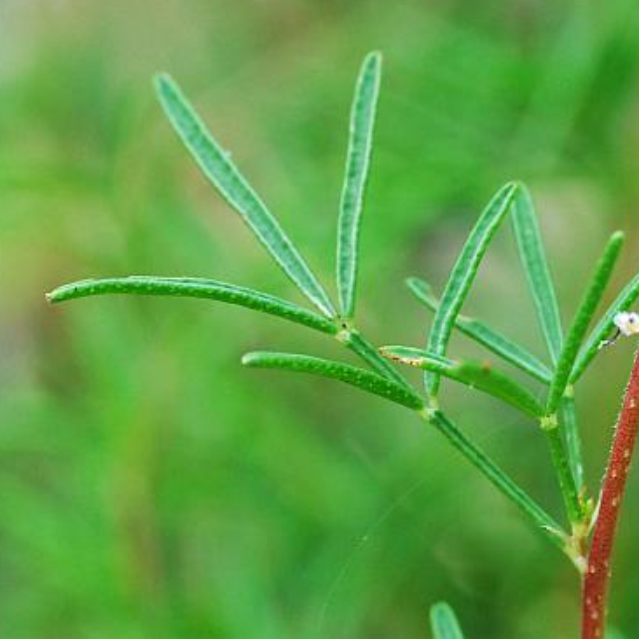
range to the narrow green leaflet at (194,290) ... 9 cm
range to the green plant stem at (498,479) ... 9 cm
